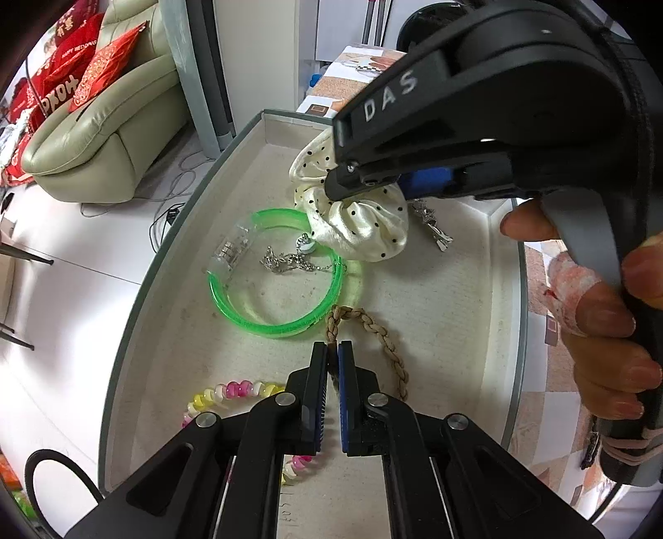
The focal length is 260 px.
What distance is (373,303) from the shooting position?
0.149 meters

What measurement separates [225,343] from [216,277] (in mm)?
37

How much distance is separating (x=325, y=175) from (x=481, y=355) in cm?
15.2

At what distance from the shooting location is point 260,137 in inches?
6.91

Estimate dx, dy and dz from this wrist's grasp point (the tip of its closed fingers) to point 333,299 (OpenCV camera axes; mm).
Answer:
(0, -26, 5)

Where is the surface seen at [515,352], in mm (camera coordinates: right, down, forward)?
(107, 41, 120)

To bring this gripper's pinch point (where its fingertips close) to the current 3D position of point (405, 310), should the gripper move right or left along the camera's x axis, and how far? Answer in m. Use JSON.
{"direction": "right", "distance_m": 0.043}

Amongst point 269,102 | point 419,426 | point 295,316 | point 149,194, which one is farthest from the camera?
point 149,194

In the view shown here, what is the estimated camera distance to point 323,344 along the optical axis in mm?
116

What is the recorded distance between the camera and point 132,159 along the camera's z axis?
21.14 inches

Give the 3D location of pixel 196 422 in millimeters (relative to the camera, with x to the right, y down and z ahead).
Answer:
(-43, 42, 62)

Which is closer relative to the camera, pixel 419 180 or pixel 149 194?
pixel 419 180

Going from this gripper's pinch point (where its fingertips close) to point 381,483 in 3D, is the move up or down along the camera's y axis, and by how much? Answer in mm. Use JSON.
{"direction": "down", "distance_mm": 80}

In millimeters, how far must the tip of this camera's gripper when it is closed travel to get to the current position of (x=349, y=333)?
15

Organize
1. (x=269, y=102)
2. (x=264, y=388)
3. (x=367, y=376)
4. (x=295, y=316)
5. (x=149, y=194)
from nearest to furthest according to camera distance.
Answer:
(x=367, y=376) → (x=264, y=388) → (x=295, y=316) → (x=269, y=102) → (x=149, y=194)

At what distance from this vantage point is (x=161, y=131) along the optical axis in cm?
63.3

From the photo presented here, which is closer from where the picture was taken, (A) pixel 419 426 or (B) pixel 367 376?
(A) pixel 419 426

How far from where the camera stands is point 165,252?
119 millimetres

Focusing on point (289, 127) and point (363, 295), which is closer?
point (363, 295)

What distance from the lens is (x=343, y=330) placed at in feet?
0.462

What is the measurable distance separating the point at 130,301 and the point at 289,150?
831 mm

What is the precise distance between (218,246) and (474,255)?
7.19 inches

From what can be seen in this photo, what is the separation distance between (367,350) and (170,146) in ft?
4.250

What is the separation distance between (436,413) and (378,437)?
0.085 metres

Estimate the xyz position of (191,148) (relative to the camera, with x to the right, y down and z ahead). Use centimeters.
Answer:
(-64.4, -61.0, 90.4)

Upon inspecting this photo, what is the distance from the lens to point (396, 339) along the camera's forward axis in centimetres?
14.3

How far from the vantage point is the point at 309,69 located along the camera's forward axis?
0.714 meters
